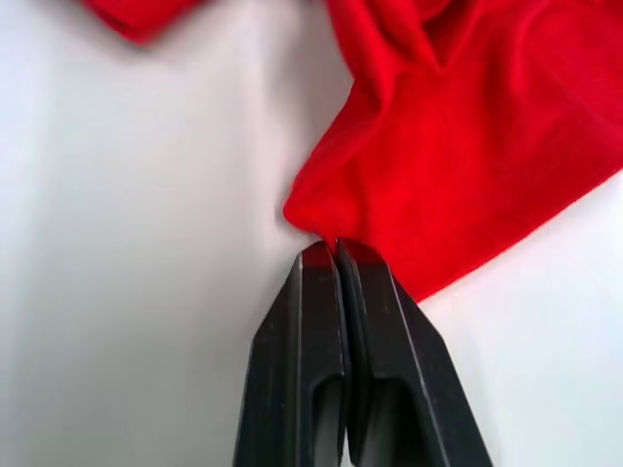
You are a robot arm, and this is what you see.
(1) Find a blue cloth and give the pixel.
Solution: Not found.
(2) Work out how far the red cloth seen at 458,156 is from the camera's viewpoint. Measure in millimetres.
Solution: Around 109 mm.
